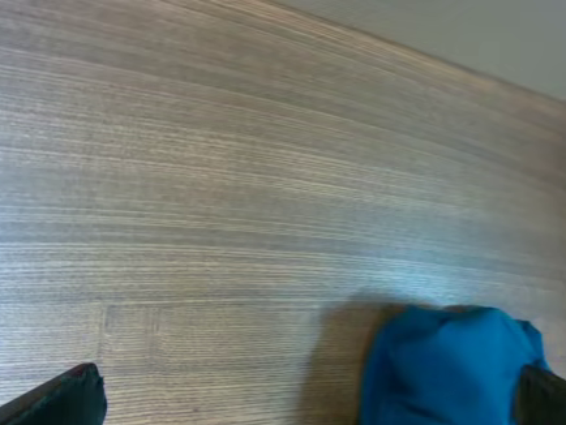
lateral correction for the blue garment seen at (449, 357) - Right.
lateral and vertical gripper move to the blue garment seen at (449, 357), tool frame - Right 11.9 cm / down 18.5 cm.
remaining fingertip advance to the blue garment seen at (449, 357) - 21.2 cm.
